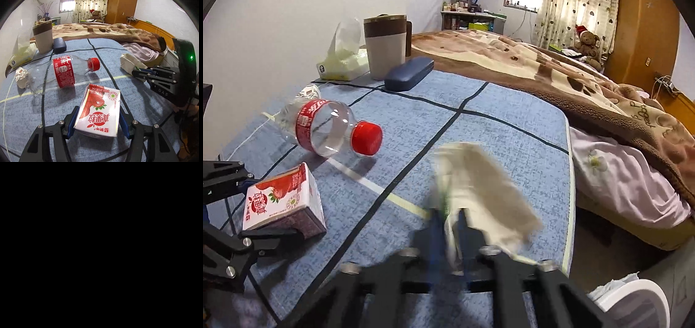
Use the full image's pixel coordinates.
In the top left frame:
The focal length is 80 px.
The distance between the lens and the red-and-white strawberry milk carton at (99, 111) is nine centimetres.
The depth of the beige-and-brown cup at (43, 37) is eighteen centimetres.
Along the camera's viewing axis, the spot at pixel (41, 93) is thirteen centimetres out.
The distance between the lens and the spot at pixel (97, 83) is sixteen centimetres.
From the viewpoint of this photo, the spot at pixel (161, 89) is ten centimetres away.
The camera's distance to the spot at pixel (135, 81) comes out to eighteen centimetres.
The distance of the beige-and-brown cup at (43, 37) from the red-and-white strawberry milk carton at (99, 111) is about thirty-one centimetres.
The estimated depth of the spot at pixel (69, 121) from the camera is eight centimetres.
